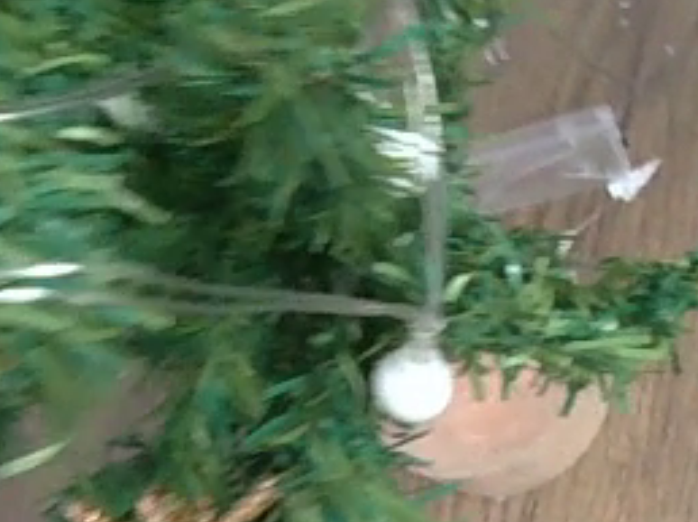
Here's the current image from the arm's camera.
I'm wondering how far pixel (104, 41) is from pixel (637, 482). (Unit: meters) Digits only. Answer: 0.300
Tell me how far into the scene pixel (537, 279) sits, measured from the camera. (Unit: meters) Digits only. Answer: 0.214
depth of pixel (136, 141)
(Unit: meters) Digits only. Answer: 0.168
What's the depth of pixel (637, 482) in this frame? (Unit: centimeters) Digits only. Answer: 40.5
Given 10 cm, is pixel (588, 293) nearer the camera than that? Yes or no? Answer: No
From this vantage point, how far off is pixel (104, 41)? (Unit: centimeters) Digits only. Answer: 17.4
